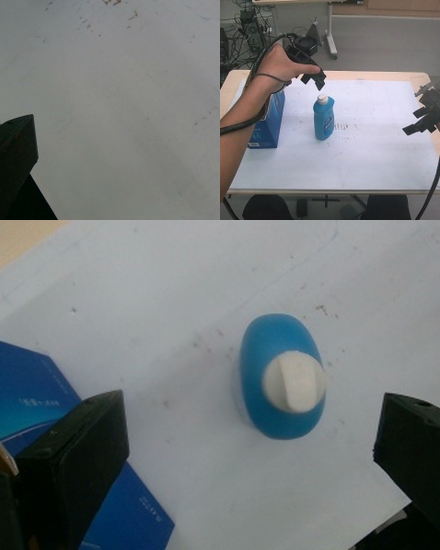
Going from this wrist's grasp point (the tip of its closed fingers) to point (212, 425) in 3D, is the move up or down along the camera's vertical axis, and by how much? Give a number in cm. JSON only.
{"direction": "down", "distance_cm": 3.9}

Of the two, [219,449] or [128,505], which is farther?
[219,449]

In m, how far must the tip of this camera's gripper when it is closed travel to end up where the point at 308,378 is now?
0.052

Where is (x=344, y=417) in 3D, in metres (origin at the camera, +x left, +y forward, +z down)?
(-0.145, 0.347, 0.038)

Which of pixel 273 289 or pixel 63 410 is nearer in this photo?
pixel 63 410

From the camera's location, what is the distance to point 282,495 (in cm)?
34.3

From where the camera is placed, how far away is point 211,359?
1.144 feet

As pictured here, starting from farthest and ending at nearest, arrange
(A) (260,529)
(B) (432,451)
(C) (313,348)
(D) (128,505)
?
1. (A) (260,529)
2. (D) (128,505)
3. (C) (313,348)
4. (B) (432,451)

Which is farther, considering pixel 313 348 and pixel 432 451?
pixel 313 348

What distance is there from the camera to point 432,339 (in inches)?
13.79

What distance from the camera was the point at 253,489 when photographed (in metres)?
0.343

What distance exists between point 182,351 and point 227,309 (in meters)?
0.073

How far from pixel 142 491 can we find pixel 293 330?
9.60 inches

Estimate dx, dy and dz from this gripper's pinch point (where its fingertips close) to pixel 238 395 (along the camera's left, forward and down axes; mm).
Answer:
(-12, 233, 4)

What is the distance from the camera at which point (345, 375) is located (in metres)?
0.349

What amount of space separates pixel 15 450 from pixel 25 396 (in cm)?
6.8

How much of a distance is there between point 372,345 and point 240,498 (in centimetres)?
23.6

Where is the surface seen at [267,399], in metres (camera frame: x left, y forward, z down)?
(-0.026, 0.164, 0.008)

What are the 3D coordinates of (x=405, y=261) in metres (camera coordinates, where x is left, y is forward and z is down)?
(-0.221, 0.355, -0.147)

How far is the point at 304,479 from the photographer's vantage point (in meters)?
0.344

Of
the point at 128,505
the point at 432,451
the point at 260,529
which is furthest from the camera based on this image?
the point at 260,529

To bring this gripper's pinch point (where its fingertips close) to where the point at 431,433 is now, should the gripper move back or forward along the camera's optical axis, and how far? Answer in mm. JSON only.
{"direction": "back", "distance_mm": 39}

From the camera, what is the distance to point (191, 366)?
348mm

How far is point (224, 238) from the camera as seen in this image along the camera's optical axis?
35.5 cm

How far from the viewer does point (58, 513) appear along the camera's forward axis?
63mm

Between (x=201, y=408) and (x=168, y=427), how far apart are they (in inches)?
1.70
